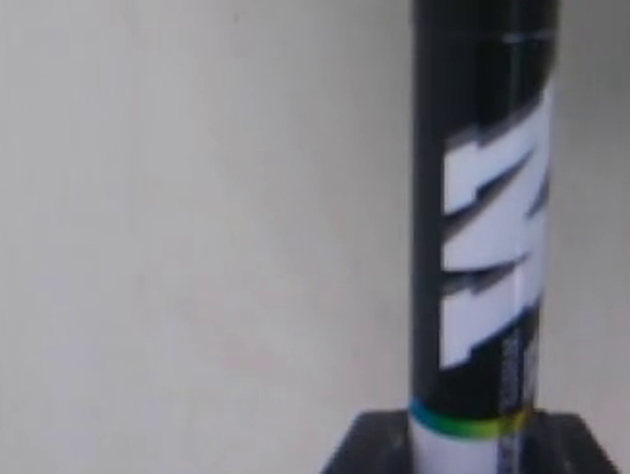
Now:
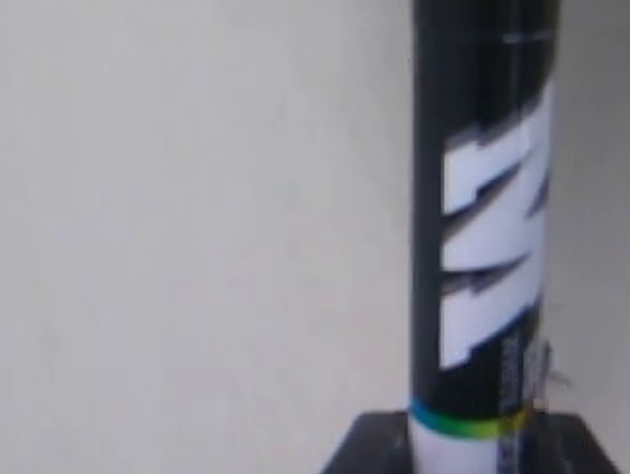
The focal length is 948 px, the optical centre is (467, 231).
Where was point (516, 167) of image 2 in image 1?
moved
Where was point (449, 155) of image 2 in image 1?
moved
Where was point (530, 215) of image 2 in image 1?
moved
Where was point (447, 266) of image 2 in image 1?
moved
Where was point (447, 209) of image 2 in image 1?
moved
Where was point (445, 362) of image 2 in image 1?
moved
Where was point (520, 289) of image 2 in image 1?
moved
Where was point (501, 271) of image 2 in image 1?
moved
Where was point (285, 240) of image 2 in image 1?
out of view
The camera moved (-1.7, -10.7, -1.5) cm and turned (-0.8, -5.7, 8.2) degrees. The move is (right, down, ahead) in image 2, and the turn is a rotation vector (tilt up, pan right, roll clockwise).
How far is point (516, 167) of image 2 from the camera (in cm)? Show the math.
In image 1: it moved, so can't triangulate
Depth ~ 8.7 cm
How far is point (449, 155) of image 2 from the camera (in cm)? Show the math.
In image 1: it moved, so can't triangulate
Depth ~ 8.7 cm
